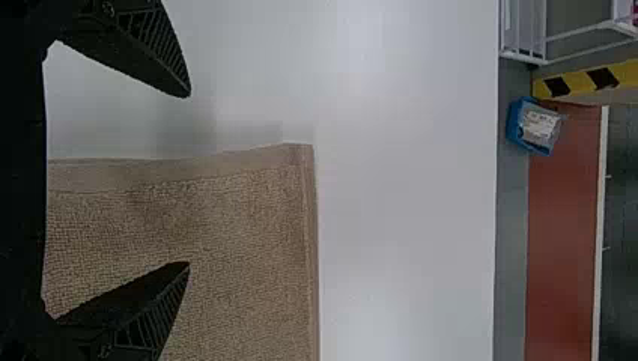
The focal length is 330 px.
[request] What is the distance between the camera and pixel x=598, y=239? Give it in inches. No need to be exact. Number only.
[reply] 89
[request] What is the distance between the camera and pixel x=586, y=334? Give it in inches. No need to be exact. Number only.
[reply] 88
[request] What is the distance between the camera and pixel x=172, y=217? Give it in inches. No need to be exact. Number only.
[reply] 8
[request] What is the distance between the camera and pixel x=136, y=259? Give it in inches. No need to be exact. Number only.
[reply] 7
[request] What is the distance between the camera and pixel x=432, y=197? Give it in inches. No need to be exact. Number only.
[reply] 12
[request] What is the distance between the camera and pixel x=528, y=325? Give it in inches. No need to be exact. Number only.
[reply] 74
